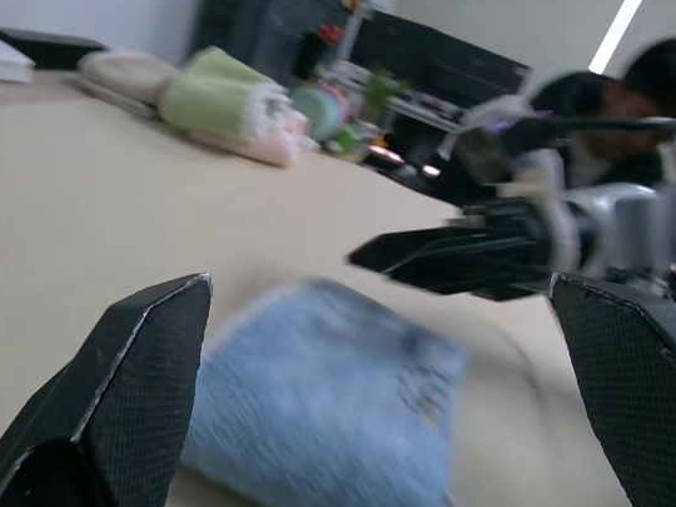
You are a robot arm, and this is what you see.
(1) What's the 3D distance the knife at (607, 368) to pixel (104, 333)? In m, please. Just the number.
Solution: Not in view.
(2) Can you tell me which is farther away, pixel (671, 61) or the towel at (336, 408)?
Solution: pixel (671, 61)
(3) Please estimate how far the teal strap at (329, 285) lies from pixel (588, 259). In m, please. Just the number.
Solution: Not in frame.
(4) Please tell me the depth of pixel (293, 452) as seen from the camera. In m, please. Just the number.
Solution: 0.175
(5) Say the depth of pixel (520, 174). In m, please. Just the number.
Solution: 0.301
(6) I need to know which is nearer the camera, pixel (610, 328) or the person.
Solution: pixel (610, 328)
